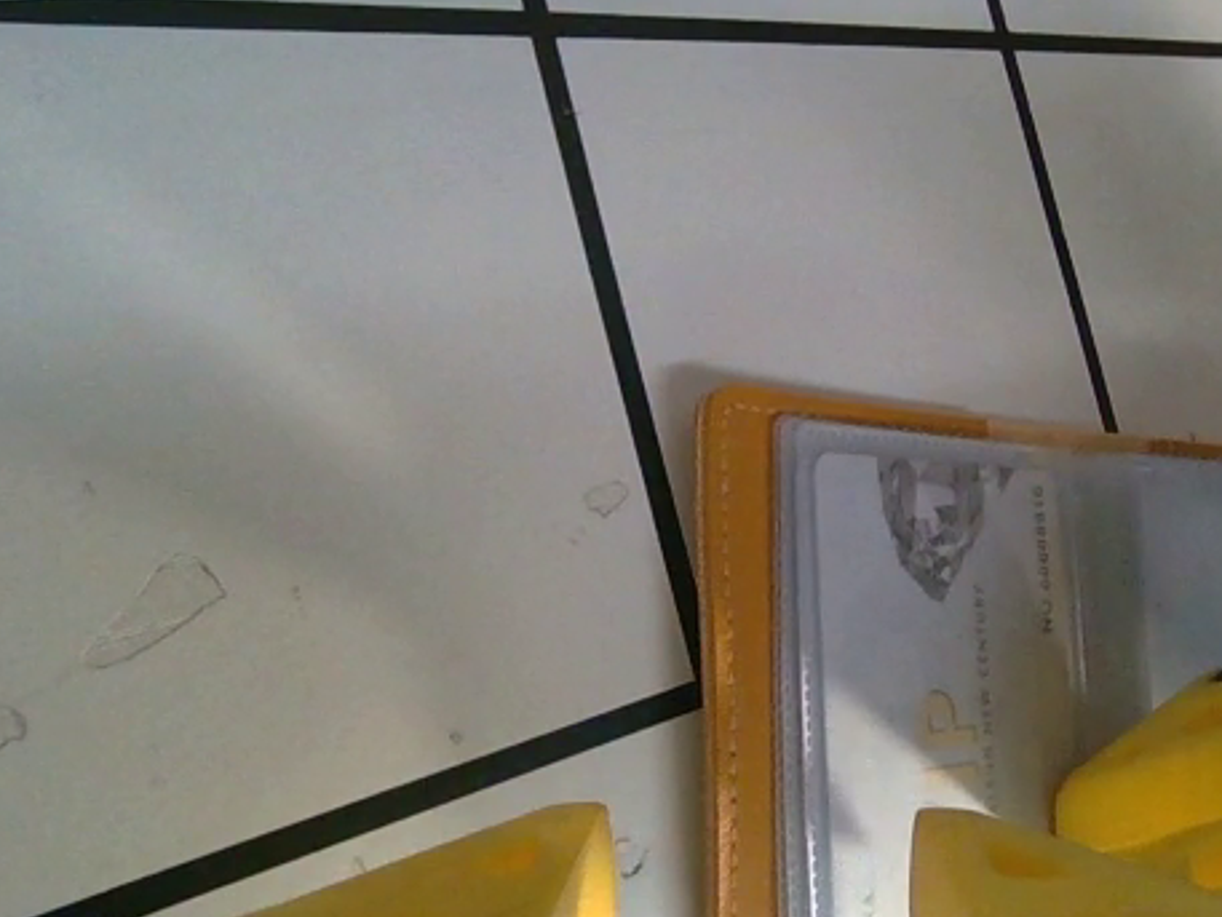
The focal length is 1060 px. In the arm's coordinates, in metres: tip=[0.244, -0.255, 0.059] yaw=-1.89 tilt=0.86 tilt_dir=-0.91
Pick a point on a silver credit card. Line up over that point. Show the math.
Silver credit card: at (953, 602)
Spot straight below the gripper: (541, 813)
Gap right in the picture ≈ 0.064 m
Gap up in the picture ≈ 0.031 m
Picture right, in the arm's axes = (cos(yaw), sin(yaw)) = (cos(-1.89), sin(-1.89)) = (-0.314, -0.949)
Picture up, in the arm's axes = (-sin(yaw), cos(yaw)) = (0.949, -0.314)
Move = gap right * picture right + gap up * picture up = 0.064 * (-0.314, -0.949) + 0.031 * (0.949, -0.314) = (0.009, -0.070) m
New position = tip + move = (0.244, -0.255) + (0.009, -0.070) = (0.253, -0.325) m
Distance to move = sqrt(0.009^2 + (-0.070)^2) = 0.071 m
Lined up before the move (within 0.02 m)? 0.071 >= 0.02, so no
